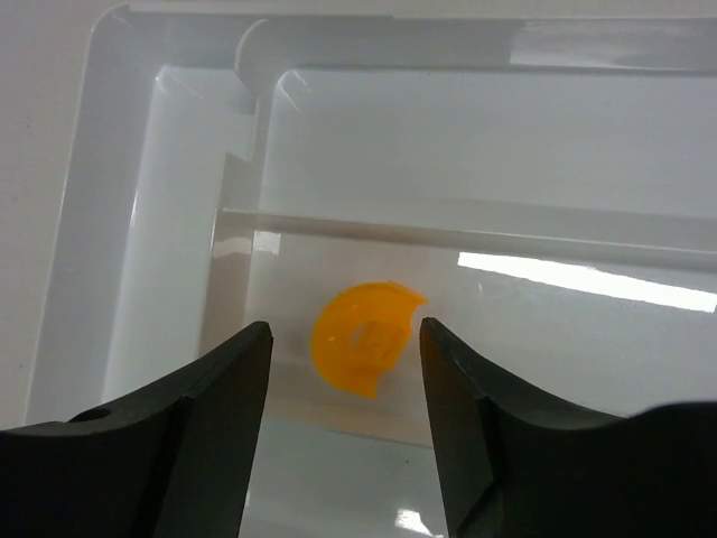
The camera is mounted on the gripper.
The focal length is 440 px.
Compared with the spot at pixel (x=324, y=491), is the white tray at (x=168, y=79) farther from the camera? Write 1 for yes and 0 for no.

1

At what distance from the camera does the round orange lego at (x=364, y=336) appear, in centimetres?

18.8 cm

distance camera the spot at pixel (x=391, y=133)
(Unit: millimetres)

201 mm

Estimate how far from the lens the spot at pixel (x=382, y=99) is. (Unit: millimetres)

202 mm

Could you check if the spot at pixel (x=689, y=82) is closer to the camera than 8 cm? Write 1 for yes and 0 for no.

0

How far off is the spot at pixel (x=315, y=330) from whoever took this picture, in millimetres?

192 mm

